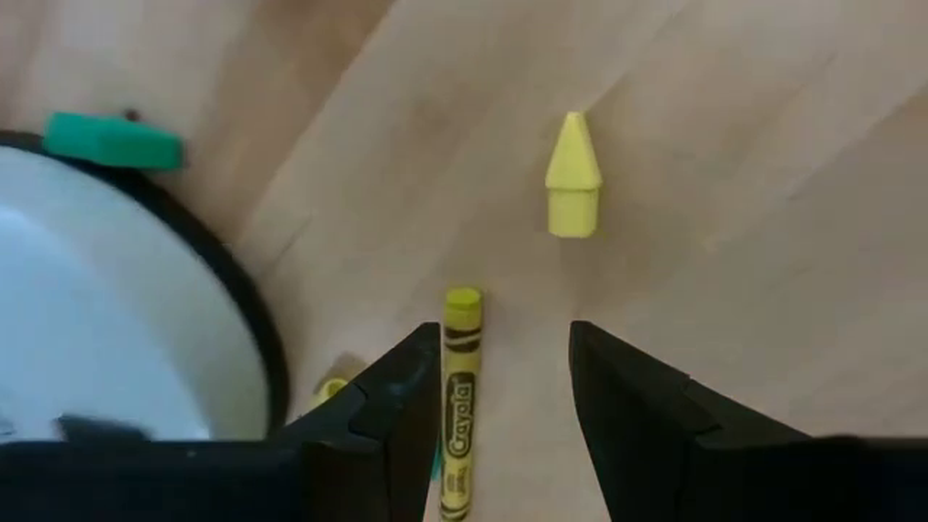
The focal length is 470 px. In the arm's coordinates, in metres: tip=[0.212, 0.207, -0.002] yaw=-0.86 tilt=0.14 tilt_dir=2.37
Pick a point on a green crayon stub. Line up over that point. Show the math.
Green crayon stub: pixel (110, 144)
Spot straight below the gripper: (511, 338)
Error right in the picture ≈ -0.081 m
Error up in the picture ≈ 0.046 m
Picture right, in the arm's axes = (cos(yaw), sin(yaw)) = (cos(-0.86), sin(-0.86)) = (0.652, -0.758)
Picture up, in the arm's axes = (-sin(yaw), cos(yaw)) = (0.758, 0.652)
Move = error right * picture right + error up * picture up = -0.081 * (0.652, -0.758) + 0.046 * (0.758, 0.652) = (-0.018, 0.091) m
Target = tip + move = (0.212, 0.207) + (-0.018, 0.091) = (0.194, 0.298) m
Distance to move = sqrt((-0.018)^2 + 0.091^2) = 0.093 m
Lined up before moving (within 0.02 m)? 0.093 >= 0.02, so no
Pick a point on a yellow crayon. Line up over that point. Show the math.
Yellow crayon: pixel (460, 411)
Spot straight below the gripper: (511, 338)
Error right in the picture ≈ -0.012 m
Error up in the picture ≈ -0.020 m
Picture right, in the arm's axes = (cos(yaw), sin(yaw)) = (cos(-0.86), sin(-0.86)) = (0.652, -0.758)
Picture up, in the arm's axes = (-sin(yaw), cos(yaw)) = (0.758, 0.652)
Move = error right * picture right + error up * picture up = -0.012 * (0.652, -0.758) + (-0.020) * (0.758, 0.652) = (-0.023, -0.004) m
Target = tip + move = (0.212, 0.207) + (-0.023, -0.004) = (0.189, 0.203) m
Distance to move = sqrt((-0.023)^2 + (-0.004)^2) = 0.023 m
Lined up before moving (within 0.02 m)? 0.023 >= 0.02, so no
